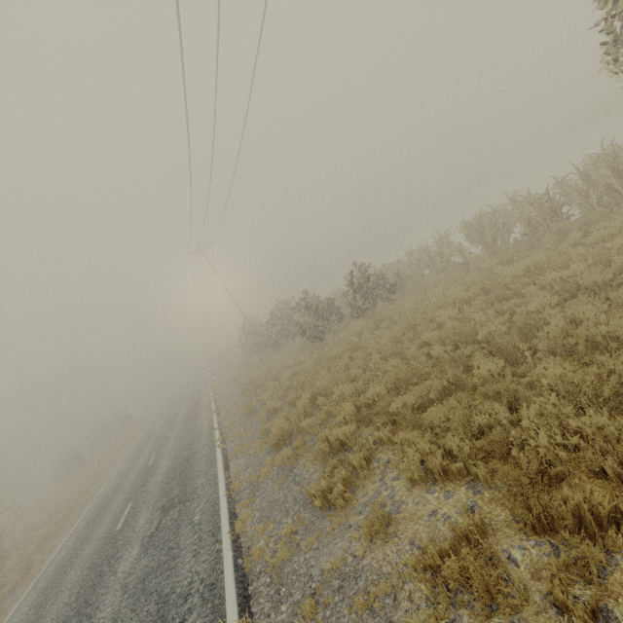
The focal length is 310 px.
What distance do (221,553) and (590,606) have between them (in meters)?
5.58

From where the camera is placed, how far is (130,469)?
1709cm

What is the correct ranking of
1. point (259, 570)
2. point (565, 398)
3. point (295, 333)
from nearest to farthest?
point (565, 398) → point (259, 570) → point (295, 333)

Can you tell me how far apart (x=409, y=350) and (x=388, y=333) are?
64.1 inches

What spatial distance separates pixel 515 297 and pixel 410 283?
28.4 feet

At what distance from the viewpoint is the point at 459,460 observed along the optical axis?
4.42 metres

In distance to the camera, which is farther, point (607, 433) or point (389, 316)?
point (389, 316)

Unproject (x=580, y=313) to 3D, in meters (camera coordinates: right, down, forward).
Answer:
(4.63, 0.04, 5.36)

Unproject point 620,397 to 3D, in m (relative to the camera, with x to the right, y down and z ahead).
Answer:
(3.80, 1.06, 3.83)

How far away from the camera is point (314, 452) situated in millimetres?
6656

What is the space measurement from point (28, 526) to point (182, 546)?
72.2 feet

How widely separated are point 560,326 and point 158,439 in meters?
22.2

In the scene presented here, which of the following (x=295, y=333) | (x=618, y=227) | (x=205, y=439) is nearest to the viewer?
(x=618, y=227)

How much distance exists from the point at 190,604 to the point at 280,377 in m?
10.3

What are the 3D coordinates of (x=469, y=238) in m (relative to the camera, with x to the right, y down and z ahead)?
(8.70, -4.04, 17.12)

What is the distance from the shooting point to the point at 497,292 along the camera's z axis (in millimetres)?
8180

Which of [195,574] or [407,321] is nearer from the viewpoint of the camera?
[195,574]

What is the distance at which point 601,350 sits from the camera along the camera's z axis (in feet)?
15.7

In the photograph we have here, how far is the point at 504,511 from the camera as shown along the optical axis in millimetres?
3643

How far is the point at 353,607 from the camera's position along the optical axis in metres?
3.59

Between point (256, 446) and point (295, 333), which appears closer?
point (256, 446)

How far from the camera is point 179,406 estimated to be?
97.1ft
